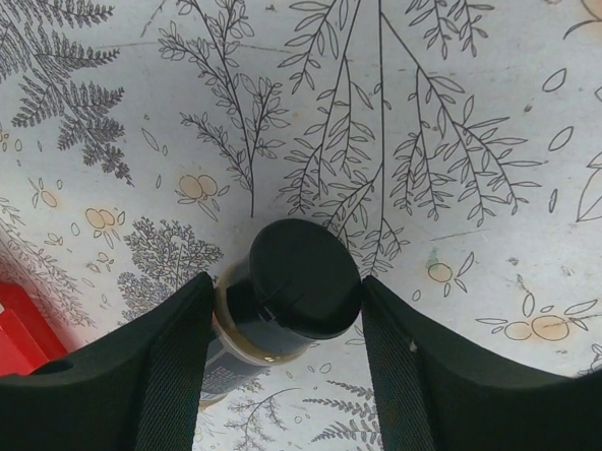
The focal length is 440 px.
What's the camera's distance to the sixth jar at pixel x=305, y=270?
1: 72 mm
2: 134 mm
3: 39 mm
2
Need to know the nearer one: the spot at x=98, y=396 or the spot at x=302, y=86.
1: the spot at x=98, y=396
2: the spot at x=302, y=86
1
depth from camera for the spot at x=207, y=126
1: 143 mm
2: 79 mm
1
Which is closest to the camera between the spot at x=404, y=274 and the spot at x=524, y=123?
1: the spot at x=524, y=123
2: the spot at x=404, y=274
1
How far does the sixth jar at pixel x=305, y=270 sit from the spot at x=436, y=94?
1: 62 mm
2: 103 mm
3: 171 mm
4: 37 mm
1
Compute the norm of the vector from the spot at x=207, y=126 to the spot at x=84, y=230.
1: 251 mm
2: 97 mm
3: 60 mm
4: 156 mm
2
